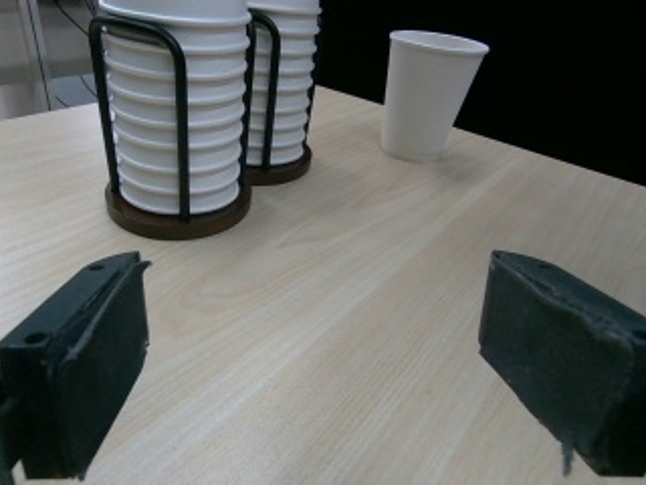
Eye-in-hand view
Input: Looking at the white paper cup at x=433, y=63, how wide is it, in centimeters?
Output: 7.0 cm
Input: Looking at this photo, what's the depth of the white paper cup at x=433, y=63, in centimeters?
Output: 37.8 cm
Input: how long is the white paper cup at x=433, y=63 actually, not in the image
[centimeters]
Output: 12.2 cm
